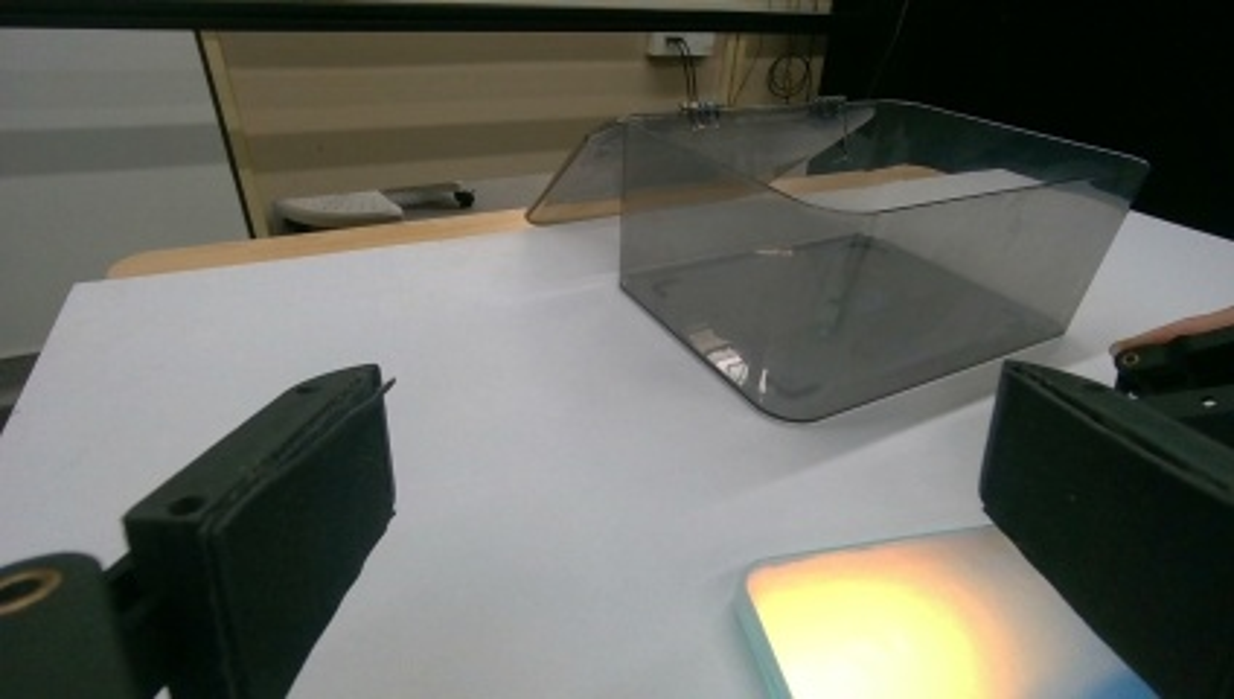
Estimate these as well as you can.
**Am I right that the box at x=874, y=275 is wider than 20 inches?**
no

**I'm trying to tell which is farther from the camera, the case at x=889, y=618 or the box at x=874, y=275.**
the box

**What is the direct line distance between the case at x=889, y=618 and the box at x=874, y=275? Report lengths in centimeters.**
around 12.4 centimeters

